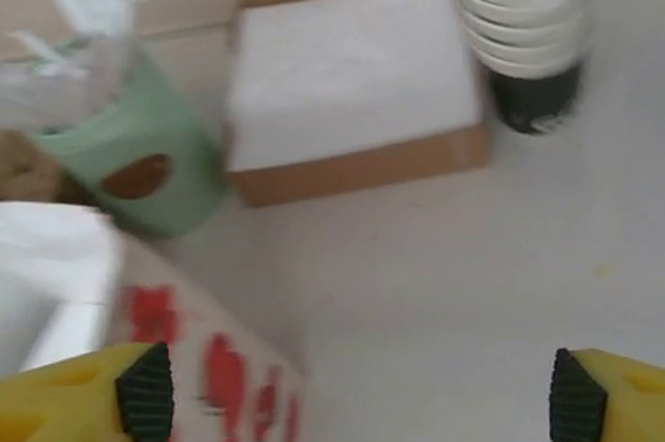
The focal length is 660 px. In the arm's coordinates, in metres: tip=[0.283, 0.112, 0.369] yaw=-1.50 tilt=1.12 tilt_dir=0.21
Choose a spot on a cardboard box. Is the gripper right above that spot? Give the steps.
Cardboard box: at (458, 150)
Spot straight below the gripper: below the picture
Error right in the picture ≈ -0.011 m
Error up in the picture ≈ 0.267 m
Picture right, in the arm's axes = (cos(yaw), sin(yaw)) = (cos(-1.50), sin(-1.50)) = (0.071, -0.997)
Picture up, in the arm's axes = (-sin(yaw), cos(yaw)) = (0.997, 0.071)
Move = error right × picture right + error up × picture up = -0.011 × (0.071, -0.997) + 0.267 × (0.997, 0.071) = (0.265, 0.030) m
New position = tip + move = (0.283, 0.112) + (0.265, 0.030) = (0.548, 0.142) m
Distance to move = √(0.265² + 0.030²) = 0.267 m
Lined up (within 0.02 m)? 0.267 ≥ 0.02, so no
